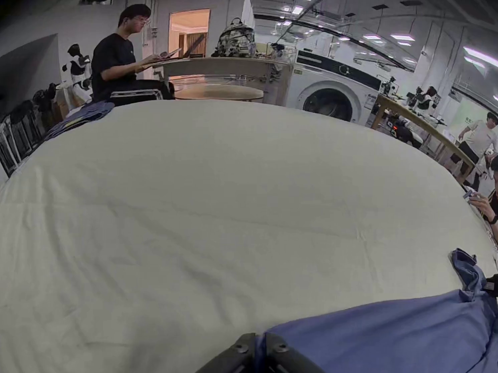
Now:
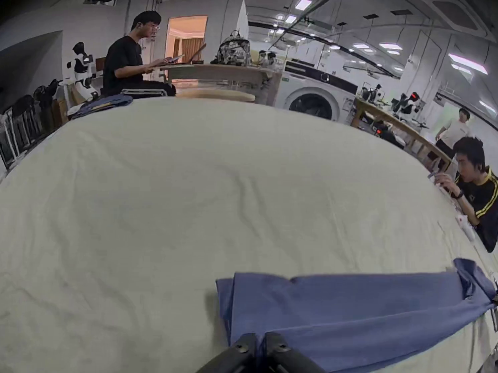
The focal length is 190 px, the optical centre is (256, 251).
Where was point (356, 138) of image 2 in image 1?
[389, 151]
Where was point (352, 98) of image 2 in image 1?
[375, 95]
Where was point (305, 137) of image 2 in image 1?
[331, 160]
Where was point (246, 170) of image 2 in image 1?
[236, 266]
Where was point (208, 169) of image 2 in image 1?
[169, 272]
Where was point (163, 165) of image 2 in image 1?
[103, 261]
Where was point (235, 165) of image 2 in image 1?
[216, 256]
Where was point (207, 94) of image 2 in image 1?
[212, 92]
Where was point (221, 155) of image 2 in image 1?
[195, 228]
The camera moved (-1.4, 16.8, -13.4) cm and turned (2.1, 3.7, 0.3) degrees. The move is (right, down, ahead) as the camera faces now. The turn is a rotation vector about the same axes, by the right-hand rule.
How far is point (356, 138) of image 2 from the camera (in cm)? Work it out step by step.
Same point in image 1: (389, 151)
Lens distortion: too large to triangulate
Depth by eye ≈ 67.6 cm
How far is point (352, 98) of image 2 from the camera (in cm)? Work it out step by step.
Same point in image 1: (375, 95)
Lens distortion: too large to triangulate
Depth by eye ≈ 102.0 cm
